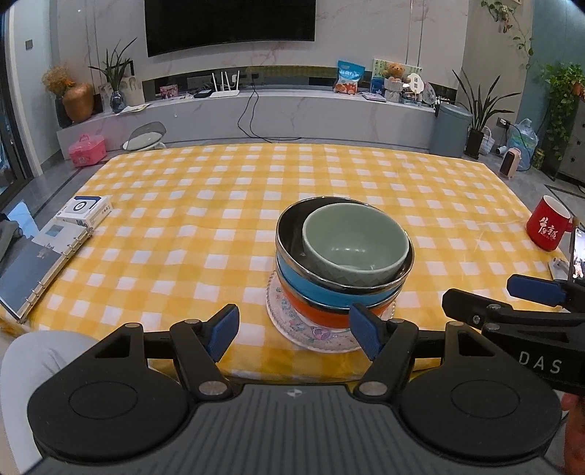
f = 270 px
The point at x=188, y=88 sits 165.4 centimetres from the camera.
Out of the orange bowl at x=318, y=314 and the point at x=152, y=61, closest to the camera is the orange bowl at x=318, y=314.
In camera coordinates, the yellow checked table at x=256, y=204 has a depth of 44.8 centimetres.
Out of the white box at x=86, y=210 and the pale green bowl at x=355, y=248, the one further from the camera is the white box.
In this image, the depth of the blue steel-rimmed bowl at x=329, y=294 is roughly 19.7 centimetres.
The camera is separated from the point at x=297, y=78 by 164.5 centimetres.
